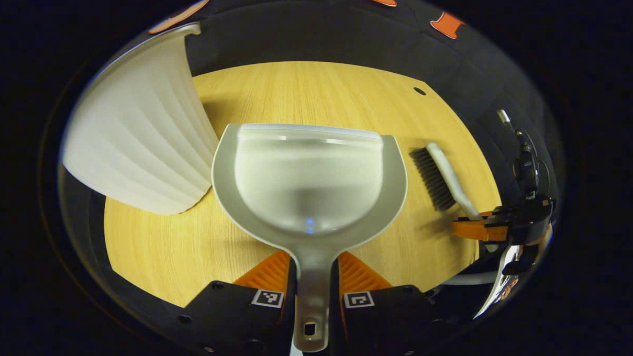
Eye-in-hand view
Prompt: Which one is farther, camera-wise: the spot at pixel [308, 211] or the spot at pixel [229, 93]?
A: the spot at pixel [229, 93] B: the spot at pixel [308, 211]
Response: A: the spot at pixel [229, 93]

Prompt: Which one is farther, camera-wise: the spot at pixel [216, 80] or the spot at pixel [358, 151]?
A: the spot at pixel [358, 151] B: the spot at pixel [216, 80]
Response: B: the spot at pixel [216, 80]

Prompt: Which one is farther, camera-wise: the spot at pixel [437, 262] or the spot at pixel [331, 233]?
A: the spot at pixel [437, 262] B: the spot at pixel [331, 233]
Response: A: the spot at pixel [437, 262]

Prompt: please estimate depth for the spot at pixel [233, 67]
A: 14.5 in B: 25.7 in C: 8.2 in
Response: A: 14.5 in

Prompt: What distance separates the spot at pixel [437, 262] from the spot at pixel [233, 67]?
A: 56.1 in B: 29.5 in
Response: B: 29.5 in

